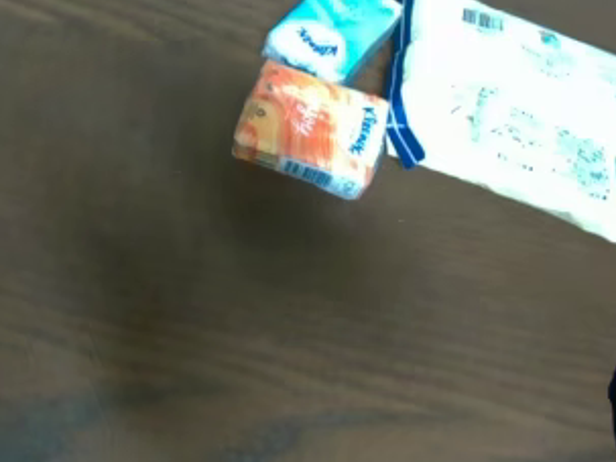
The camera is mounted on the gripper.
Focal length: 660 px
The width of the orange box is 5.3 cm.
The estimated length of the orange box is 7.4 cm.
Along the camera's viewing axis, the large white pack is 36.1 cm out.
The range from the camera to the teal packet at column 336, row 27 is 37.3 cm.
